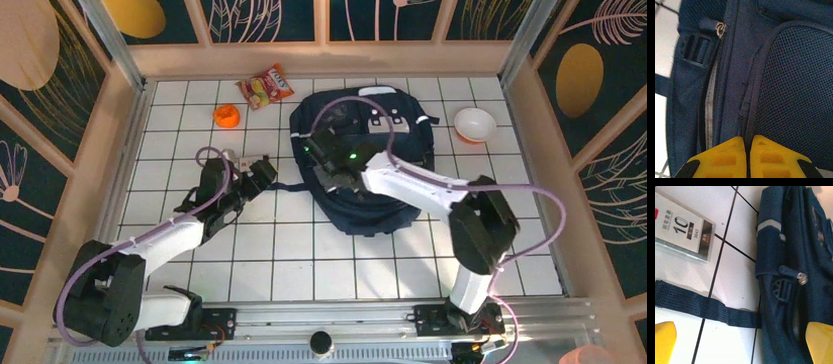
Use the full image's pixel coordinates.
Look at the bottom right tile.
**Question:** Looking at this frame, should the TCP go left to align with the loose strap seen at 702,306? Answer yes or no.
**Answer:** yes

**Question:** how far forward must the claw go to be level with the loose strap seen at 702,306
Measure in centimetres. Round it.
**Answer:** approximately 7 cm

